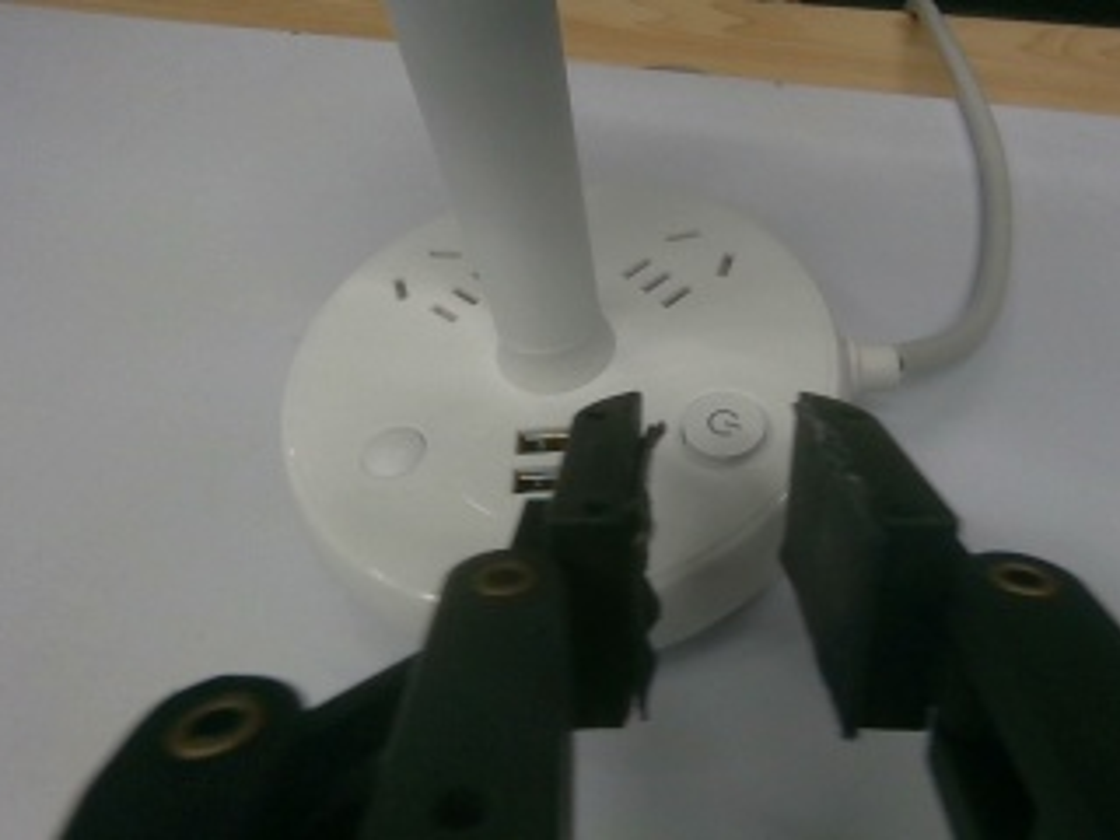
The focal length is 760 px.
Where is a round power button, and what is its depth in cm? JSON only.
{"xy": [726, 428], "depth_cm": 14.2}
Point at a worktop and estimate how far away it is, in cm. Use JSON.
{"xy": [113, 211], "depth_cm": 24.8}
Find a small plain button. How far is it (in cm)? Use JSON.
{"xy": [393, 456], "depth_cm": 14.6}
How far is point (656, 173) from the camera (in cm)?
24.1
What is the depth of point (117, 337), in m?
0.21
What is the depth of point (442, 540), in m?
0.14
